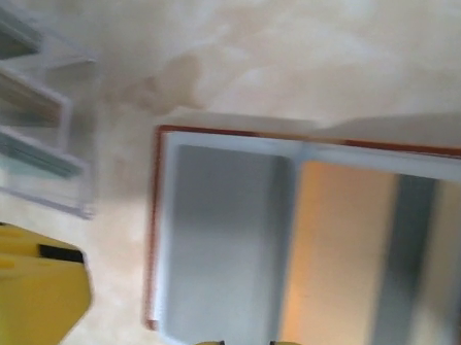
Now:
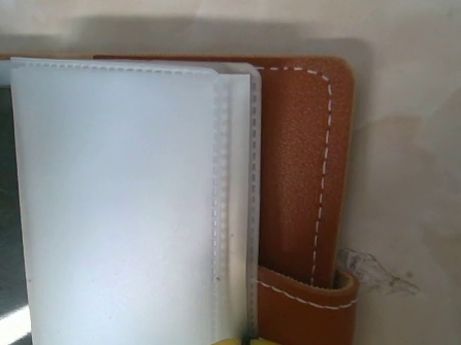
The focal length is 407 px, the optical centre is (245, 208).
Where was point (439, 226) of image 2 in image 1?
out of view
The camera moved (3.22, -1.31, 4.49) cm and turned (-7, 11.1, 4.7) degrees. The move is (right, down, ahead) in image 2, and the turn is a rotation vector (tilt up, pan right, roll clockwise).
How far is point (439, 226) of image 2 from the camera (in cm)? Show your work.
In image 1: out of view, so can't triangulate
Depth by eye ≈ 7.4 cm
